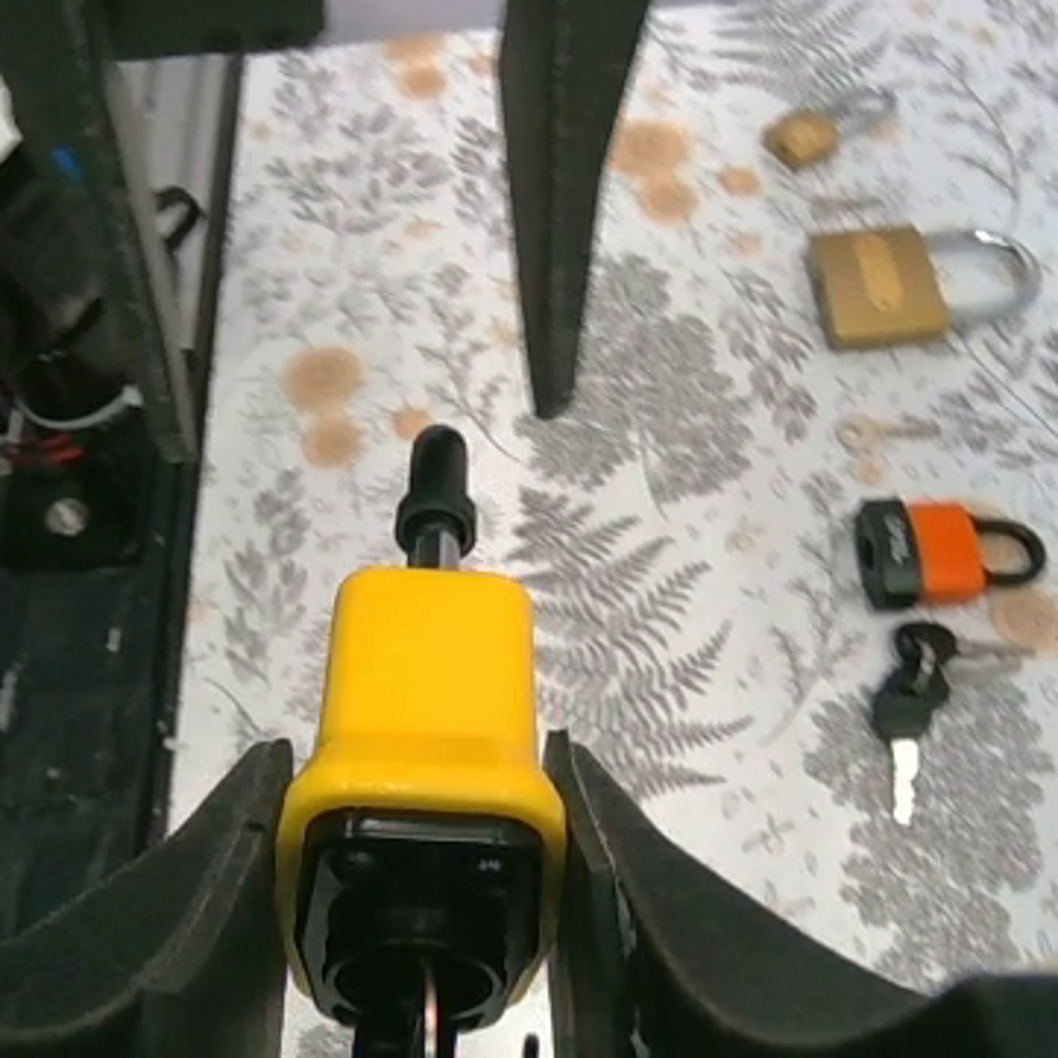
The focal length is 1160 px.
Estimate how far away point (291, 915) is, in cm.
11.7
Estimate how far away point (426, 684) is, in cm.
12.0
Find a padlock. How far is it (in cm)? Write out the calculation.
Position in the image: (877, 276)
Edge pixels: (815, 293), (1037, 276)
Size in pixels = sqrt((1037 - 815)^2 + (293 - 276)^2) = 223 px
Physical size: about 10.8 cm
Distance = focal length * physical size / size in pixels = 1160 * 10.8 / 223 = 56.2 cm
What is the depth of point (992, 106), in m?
0.60
